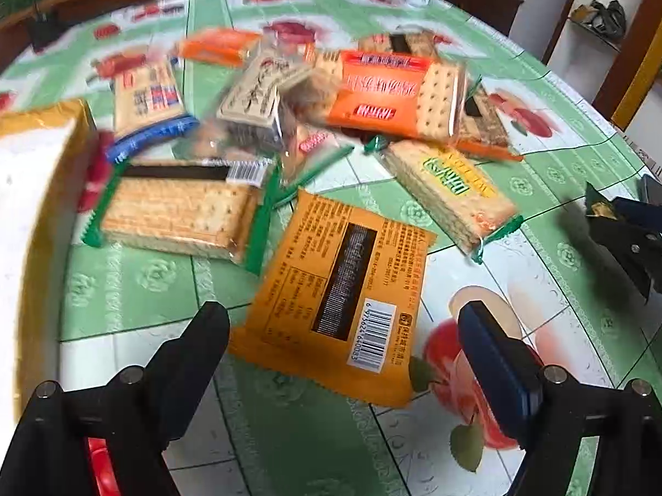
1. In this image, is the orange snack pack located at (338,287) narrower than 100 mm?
yes
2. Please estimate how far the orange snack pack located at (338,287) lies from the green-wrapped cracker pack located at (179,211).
80 mm
